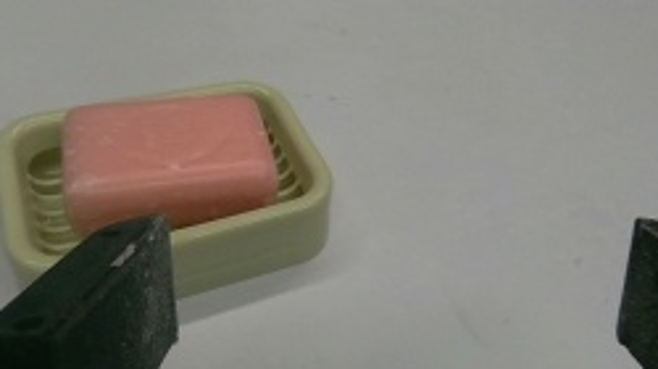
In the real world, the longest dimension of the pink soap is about 7 centimeters.
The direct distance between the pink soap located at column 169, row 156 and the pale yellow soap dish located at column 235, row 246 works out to 4 centimeters.
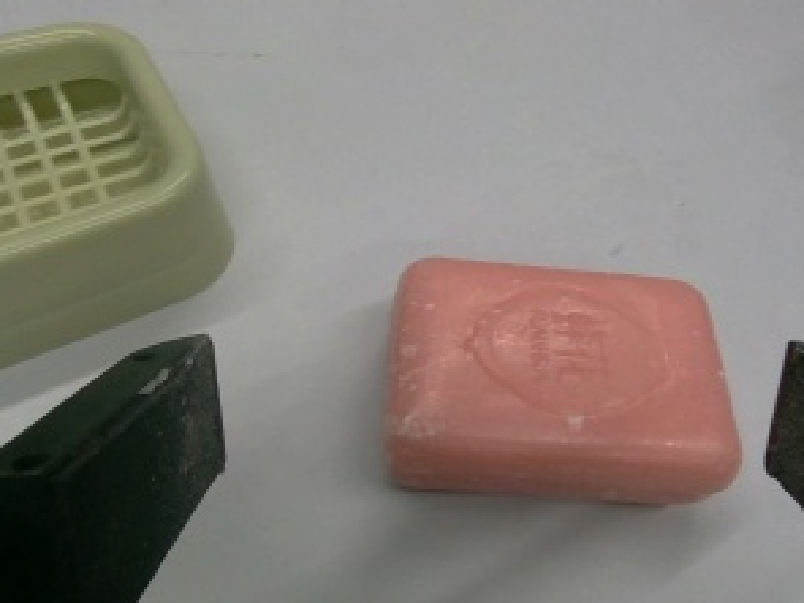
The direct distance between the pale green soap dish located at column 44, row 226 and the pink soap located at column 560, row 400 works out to 12 centimeters.
